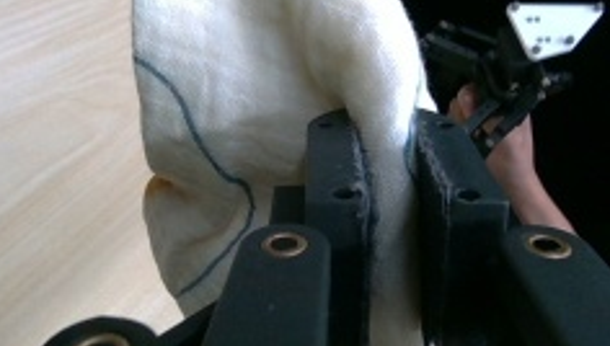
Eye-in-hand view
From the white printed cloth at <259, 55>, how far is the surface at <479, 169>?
It comes to 4.9 centimetres.
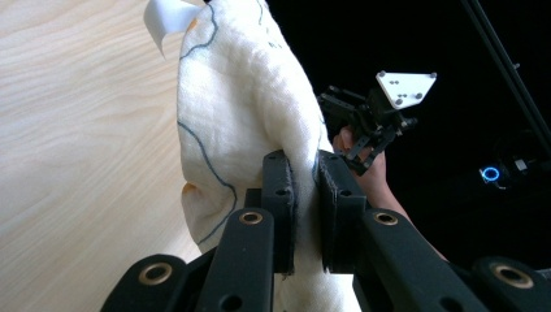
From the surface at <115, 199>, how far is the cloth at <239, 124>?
It comes to 15.4 centimetres.
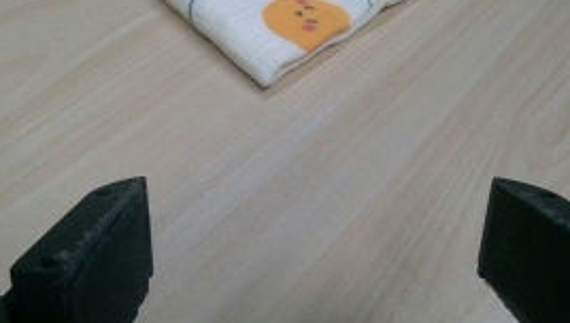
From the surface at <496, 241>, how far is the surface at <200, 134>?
It comes to 10.5 centimetres.
